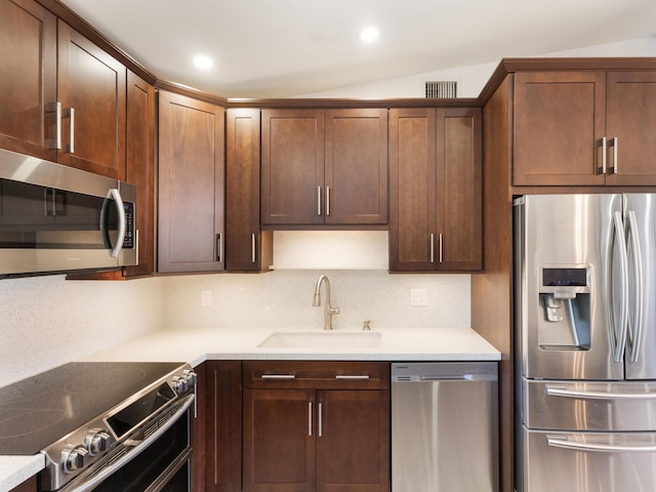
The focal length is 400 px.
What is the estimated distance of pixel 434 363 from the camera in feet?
6.76

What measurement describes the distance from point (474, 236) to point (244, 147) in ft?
4.92

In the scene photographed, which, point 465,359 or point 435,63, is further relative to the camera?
point 435,63

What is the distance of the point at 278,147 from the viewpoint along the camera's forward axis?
2.44 m

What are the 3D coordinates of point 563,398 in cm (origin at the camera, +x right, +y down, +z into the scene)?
(109, 70, 182)

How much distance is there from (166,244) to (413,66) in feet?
6.15

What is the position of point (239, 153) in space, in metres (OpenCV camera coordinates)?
(-0.55, -0.57, 2.45)

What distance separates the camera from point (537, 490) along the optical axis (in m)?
1.84

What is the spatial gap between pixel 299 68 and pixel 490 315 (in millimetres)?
1827

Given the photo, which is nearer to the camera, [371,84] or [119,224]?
[119,224]

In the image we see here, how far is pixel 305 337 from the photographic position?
2627 millimetres

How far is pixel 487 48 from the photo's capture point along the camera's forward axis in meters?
2.41

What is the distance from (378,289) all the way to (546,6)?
1.84 m

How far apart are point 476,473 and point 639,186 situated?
1646 mm

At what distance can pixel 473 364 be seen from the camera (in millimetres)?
2059

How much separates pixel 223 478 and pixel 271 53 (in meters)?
2.31

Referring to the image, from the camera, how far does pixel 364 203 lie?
2.41 meters

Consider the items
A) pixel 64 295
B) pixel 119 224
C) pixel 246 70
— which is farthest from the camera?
pixel 246 70

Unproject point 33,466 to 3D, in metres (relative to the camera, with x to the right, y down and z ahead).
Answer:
(-0.76, 0.57, 1.02)

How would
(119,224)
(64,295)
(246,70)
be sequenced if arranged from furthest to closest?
(246,70) → (64,295) → (119,224)

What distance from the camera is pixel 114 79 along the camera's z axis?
1.79 metres

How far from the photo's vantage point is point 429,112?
94.5 inches
